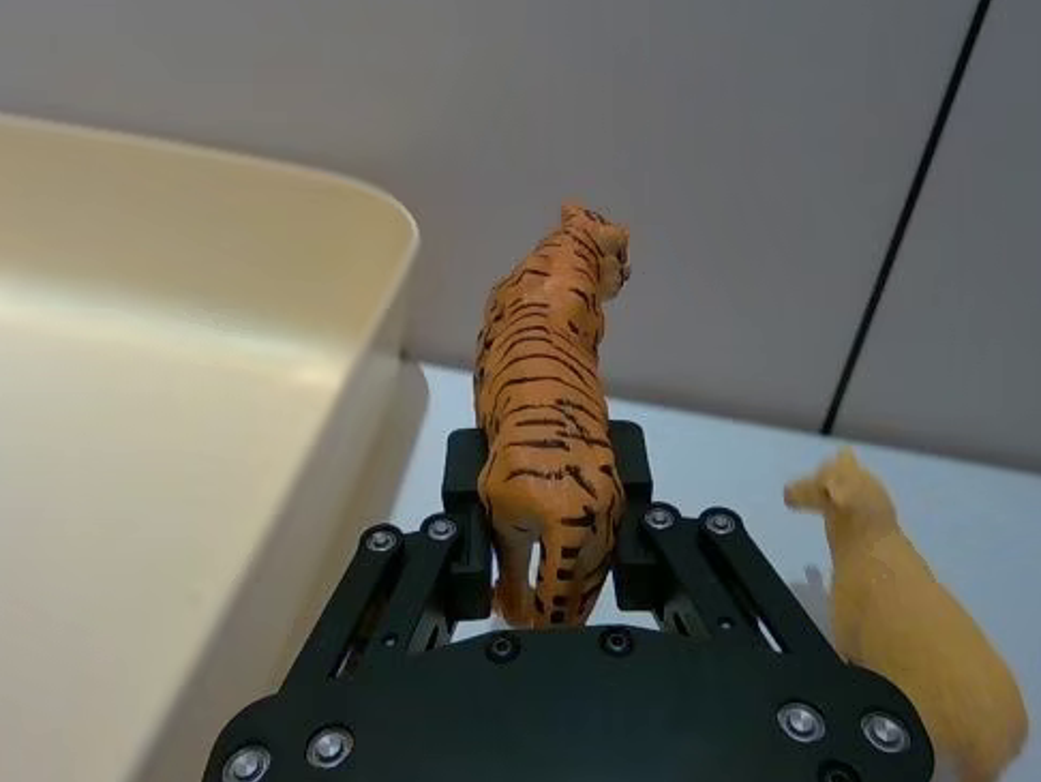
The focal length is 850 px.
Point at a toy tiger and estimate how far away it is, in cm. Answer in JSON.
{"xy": [549, 478], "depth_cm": 15.3}
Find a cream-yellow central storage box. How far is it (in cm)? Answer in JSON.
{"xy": [121, 343], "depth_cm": 34.4}
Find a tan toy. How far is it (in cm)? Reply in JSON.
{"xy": [900, 626], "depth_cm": 21.0}
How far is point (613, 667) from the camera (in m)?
0.115
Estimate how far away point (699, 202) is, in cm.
34.8
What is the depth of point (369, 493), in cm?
30.5
